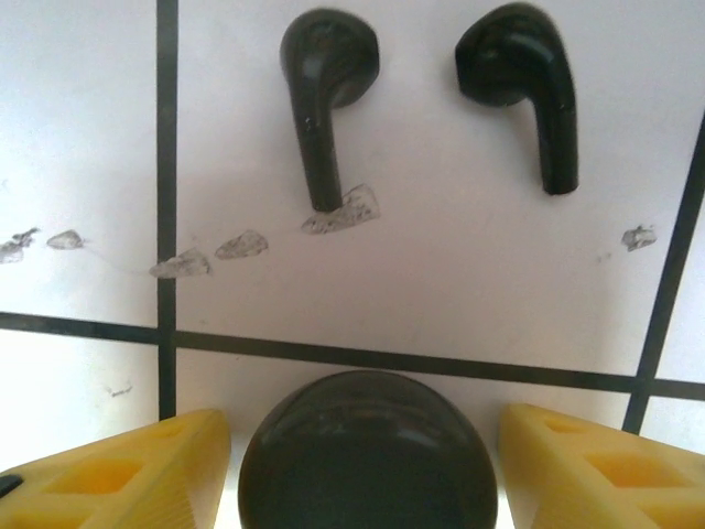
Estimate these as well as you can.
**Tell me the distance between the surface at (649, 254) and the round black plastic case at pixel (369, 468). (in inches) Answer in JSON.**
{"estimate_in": 3}

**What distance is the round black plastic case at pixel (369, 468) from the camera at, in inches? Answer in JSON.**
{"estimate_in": 3}

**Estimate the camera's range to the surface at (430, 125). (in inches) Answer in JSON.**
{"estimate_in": 3}

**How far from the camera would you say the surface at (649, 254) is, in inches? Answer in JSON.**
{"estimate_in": 3}

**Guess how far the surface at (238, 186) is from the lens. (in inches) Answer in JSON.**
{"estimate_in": 3}

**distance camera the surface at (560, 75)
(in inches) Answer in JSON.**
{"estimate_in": 3}

